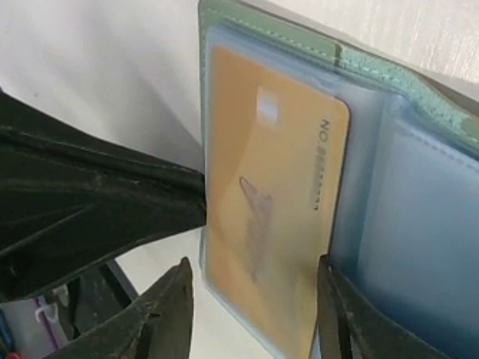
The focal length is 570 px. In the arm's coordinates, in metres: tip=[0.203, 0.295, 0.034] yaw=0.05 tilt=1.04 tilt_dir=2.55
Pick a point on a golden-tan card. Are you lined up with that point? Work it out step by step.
Golden-tan card: pixel (278, 129)
Where the gripper would land if it went straight down: (295, 265)
Offset right in the picture ≈ -0.005 m
Offset up in the picture ≈ 0.037 m
Picture right, in the arm's axes = (cos(yaw), sin(yaw)) = (cos(0.05), sin(0.05)) = (0.999, 0.050)
Picture up, in the arm's axes = (-sin(yaw), cos(yaw)) = (-0.050, 0.999)
Move = offset right * picture right + offset up * picture up = -0.005 * (0.999, 0.050) + 0.037 * (-0.050, 0.999) = (-0.007, 0.037) m
New position = tip + move = (0.203, 0.295) + (-0.007, 0.037) = (0.196, 0.332) m
Length of the move = sqrt((-0.007)^2 + 0.037^2) = 0.038 m
Lined up (within 0.02 m)? 0.038 >= 0.02, so no
